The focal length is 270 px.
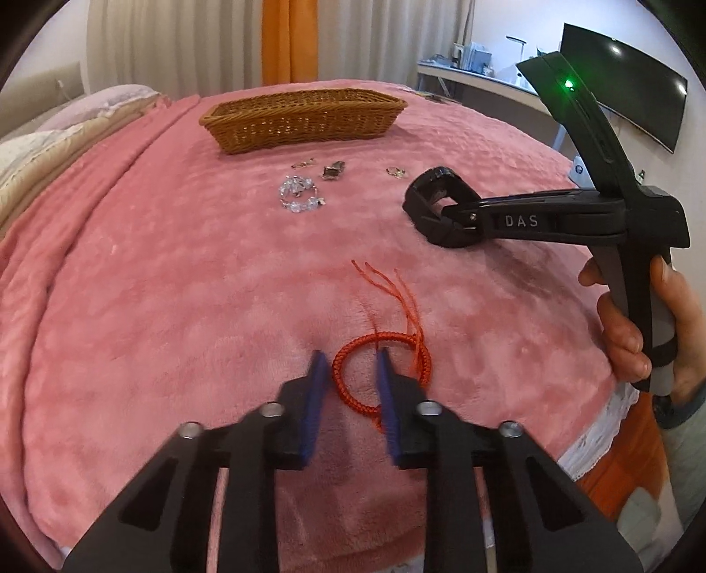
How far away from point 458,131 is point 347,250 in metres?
0.453

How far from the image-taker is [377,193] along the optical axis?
23.1 cm

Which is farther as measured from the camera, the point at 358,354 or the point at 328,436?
the point at 358,354

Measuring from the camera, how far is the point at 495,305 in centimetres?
14.8

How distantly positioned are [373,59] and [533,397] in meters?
2.408

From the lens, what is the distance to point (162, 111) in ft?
2.472

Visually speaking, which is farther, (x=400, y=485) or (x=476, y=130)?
(x=476, y=130)

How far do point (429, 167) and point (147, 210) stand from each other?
314 mm

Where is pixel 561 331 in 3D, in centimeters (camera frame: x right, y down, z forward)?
(13.4, 2.5, 13.5)

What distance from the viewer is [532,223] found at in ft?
0.364

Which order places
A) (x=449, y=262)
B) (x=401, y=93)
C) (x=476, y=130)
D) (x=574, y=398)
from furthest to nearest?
(x=401, y=93) > (x=476, y=130) > (x=449, y=262) > (x=574, y=398)

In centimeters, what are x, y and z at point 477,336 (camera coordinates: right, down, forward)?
(6.6, 2.3, 13.3)

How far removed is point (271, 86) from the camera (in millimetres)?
1015

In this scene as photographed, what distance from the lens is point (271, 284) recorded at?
0.150 meters

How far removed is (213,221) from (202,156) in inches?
8.20

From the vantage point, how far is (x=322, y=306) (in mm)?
142

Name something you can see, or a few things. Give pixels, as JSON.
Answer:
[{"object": "red cord bracelet", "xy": [337, 369]}, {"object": "dark screen", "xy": [636, 83]}]

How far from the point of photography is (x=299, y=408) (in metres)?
0.076
